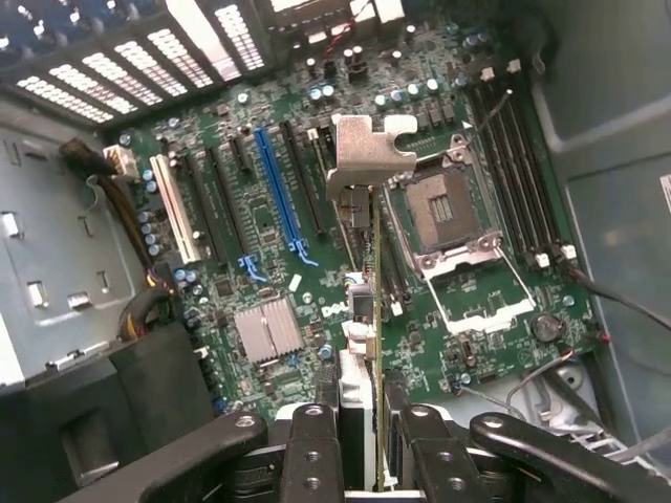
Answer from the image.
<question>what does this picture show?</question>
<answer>a black gripper is holding a thin card with a metal bracket above a green motherboard inside an open computer case.</answer>
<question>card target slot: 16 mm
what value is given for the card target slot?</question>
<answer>16 mm</answer>
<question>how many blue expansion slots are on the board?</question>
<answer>there's one blue slot.</answer>
<question>Given pixel 64,240 and pixel 289,130, return the one farther from the camera.</question>
<answer>pixel 289,130</answer>
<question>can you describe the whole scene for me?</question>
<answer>we're looking down into an open grey computer case with a green motherboard inside. a black gripper reaches in from the bottom, holding a circuit card edge-on with a metal bracket at its end. there are cables on both sides and a vented metal panel at the top left.</answer>
<question>Which of pixel 620,425 and pixel 592,89 is at the greater distance from the camera?</question>
<answer>pixel 620,425</answer>
<question>Of the motherboard located at 263,241 and pixel 121,27, is the latter farther from the camera?</question>
<answer>No.</answer>
<question>Give the depth of the open processor socket located at 445,210 relative to the camera. (in millimeters) Number only.</question>
<answer>320</answer>
